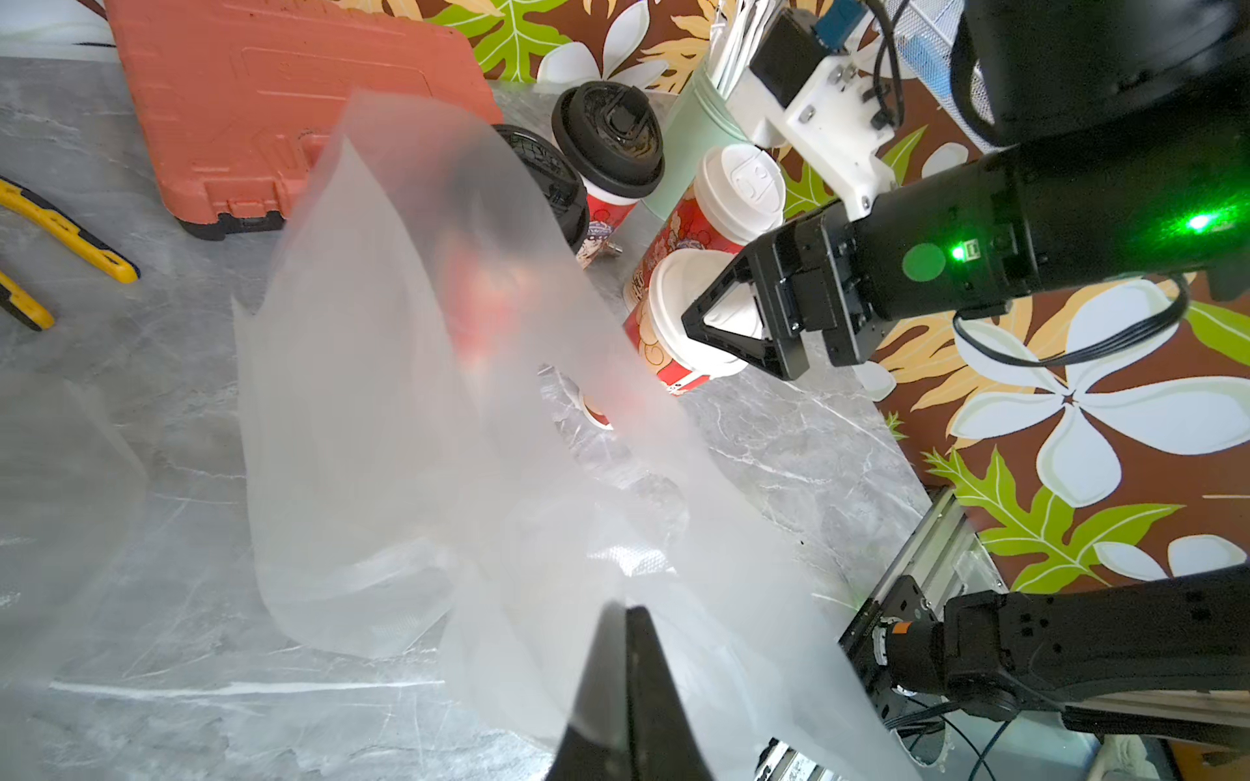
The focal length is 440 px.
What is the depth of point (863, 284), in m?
0.202
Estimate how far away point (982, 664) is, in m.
0.368
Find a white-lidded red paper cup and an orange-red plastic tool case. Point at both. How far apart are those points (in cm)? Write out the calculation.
White-lidded red paper cup: at (731, 204), depth ≈ 35.4 cm
Orange-red plastic tool case: at (245, 74), depth ≈ 32.3 cm
Gap in the image plane ≈ 37.5 cm
Depth gap = 35.4 - 32.3 = 3.1 cm
Distance = sqrt(gap in the image plane^2 + depth gap^2) = sqrt(37.5^2 + 3.1^2) = 37.6 cm
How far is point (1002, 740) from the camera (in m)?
0.532
